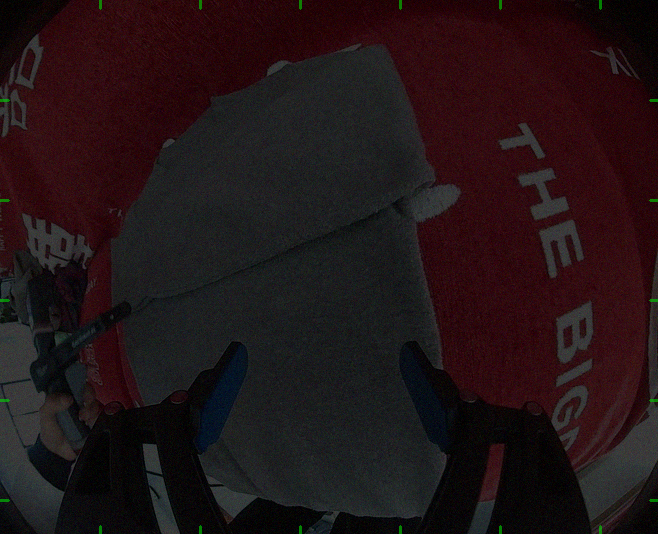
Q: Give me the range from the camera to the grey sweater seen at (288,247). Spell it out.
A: six inches
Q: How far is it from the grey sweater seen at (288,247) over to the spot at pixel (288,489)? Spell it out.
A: eight inches
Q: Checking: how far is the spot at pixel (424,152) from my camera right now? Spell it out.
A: five inches
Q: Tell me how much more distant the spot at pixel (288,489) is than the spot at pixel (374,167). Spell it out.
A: one inch
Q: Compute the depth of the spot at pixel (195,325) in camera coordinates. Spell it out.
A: eight inches
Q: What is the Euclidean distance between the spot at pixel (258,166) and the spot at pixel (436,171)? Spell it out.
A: five inches
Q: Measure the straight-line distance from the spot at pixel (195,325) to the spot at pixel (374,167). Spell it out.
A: eight inches
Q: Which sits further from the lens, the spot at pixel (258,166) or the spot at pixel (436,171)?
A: the spot at pixel (258,166)
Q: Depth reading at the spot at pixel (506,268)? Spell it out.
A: four inches
